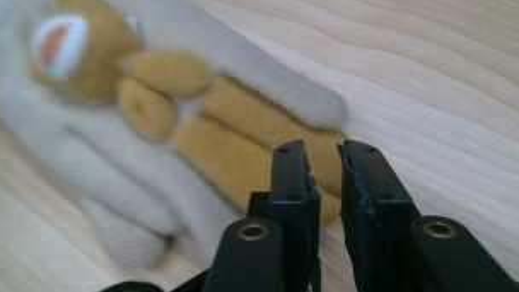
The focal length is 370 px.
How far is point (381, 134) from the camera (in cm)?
16.5
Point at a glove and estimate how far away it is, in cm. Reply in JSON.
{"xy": [149, 195], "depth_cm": 14.1}
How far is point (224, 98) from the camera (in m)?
0.143
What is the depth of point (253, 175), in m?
0.137
